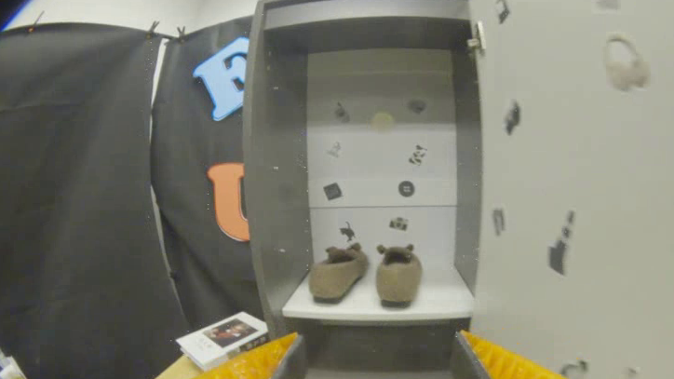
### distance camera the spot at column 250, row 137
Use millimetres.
462 millimetres

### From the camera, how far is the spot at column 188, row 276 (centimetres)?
107.1 centimetres

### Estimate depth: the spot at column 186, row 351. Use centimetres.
63.2 centimetres

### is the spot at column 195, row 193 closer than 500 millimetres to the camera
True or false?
false

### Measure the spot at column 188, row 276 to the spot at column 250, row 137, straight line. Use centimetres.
89.7 centimetres

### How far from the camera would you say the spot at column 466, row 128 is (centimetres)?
56.0 centimetres

